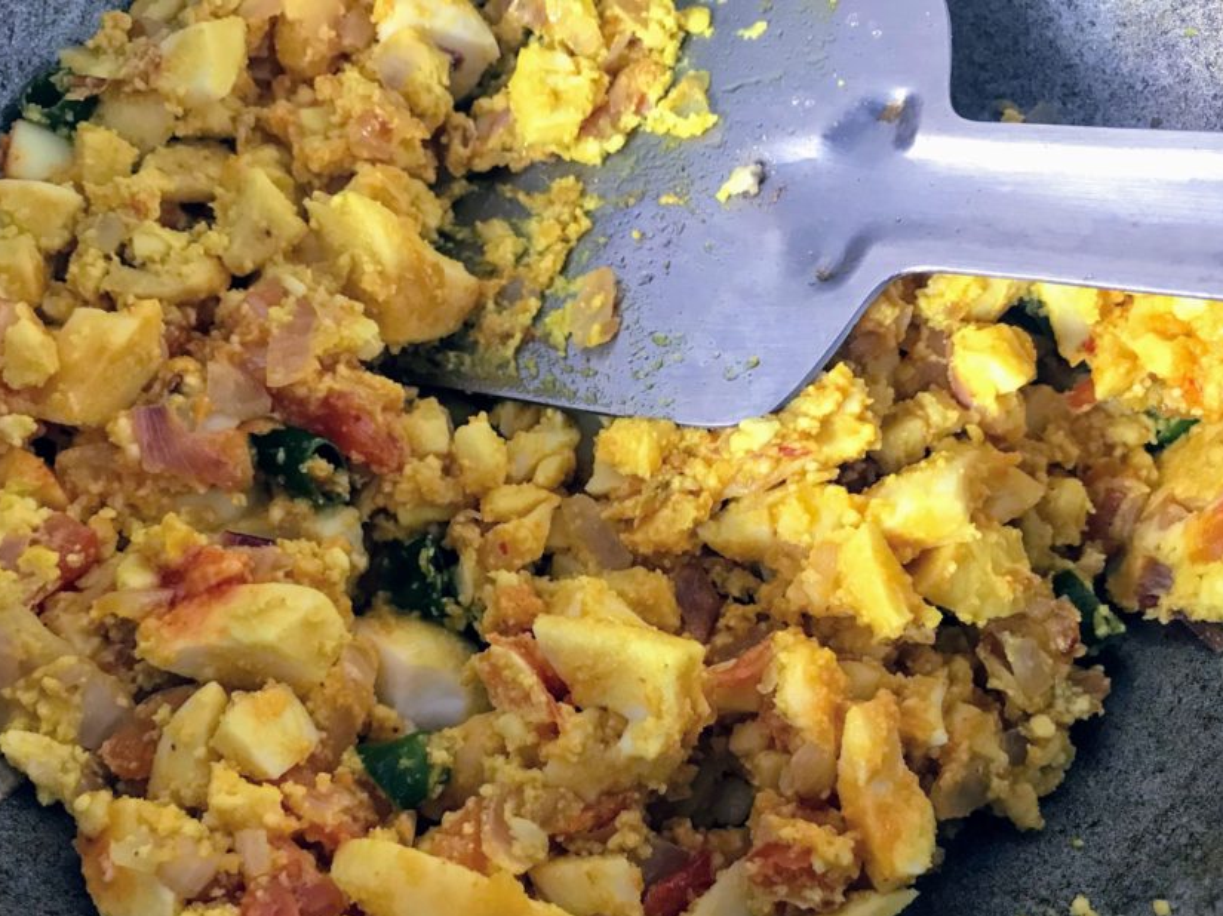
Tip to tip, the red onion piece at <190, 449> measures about 0.6 inches.
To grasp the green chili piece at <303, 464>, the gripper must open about 0.3 inches.
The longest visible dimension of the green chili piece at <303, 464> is 0.6 inches.
